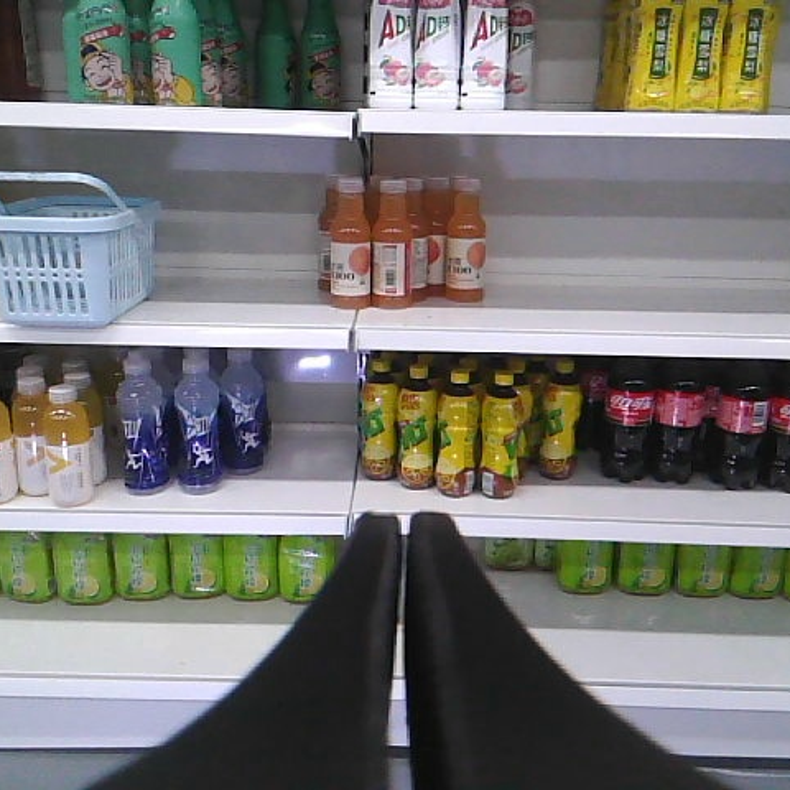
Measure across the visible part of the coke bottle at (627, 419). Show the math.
Actual size ~ 7.0 cm
Edges: (606, 417), (650, 422)
Size in pixels = sqrt((650 - 606)**2 + (422 - 417)**2) = 44 px
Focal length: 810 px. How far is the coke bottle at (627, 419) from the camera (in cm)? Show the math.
Distance from the camera = focal length * actual size / size in pixels = 810 * 7.0 / 44 = 128.9 cm
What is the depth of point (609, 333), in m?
1.16
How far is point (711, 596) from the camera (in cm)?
148.8
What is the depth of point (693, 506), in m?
1.30
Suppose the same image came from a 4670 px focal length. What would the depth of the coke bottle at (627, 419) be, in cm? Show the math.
Distance from the camera = focal length * actual size / size in pixels = 4670 * 7.0 / 44 = 743.0 cm
